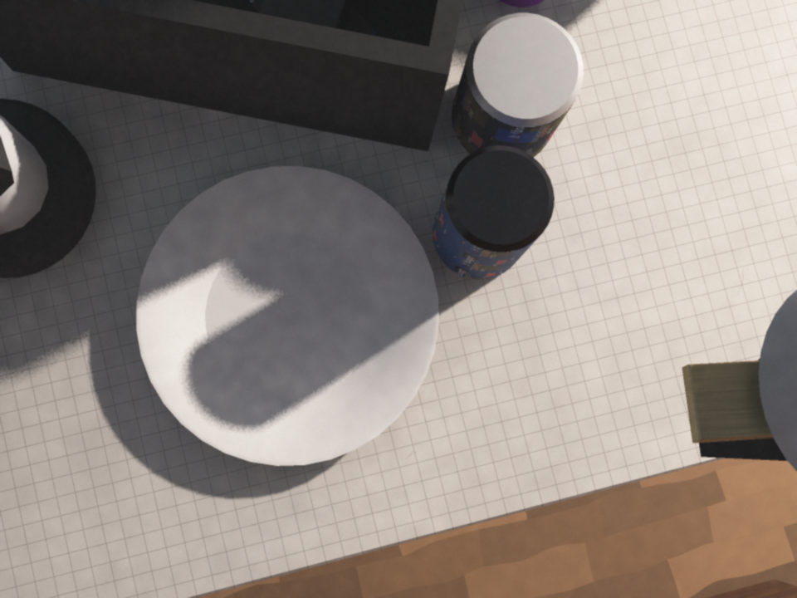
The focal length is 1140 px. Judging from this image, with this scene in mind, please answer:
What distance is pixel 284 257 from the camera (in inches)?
31.23

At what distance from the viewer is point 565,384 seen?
0.794 metres

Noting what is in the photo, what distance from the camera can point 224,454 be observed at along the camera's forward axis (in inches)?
30.64

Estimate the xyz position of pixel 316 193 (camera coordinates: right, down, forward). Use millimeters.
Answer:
(-57, -73, 788)

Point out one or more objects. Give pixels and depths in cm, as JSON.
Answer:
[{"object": "plate", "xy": [287, 316], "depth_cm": 78.8}]

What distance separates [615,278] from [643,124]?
0.115 m

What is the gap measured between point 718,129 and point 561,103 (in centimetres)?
17.5

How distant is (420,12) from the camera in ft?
2.695

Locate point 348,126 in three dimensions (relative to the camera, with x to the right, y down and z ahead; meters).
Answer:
(-0.035, -0.119, 0.786)

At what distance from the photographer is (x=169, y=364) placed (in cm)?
76.8

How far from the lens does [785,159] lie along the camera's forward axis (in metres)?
0.822

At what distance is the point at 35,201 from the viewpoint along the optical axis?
0.744 m

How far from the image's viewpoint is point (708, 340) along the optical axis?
31.61 inches

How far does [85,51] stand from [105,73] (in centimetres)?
4.2

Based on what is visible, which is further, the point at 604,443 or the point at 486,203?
the point at 604,443

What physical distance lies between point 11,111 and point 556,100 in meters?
0.364

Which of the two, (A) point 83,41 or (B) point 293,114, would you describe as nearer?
(A) point 83,41

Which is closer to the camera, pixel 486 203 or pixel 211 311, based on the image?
pixel 486 203
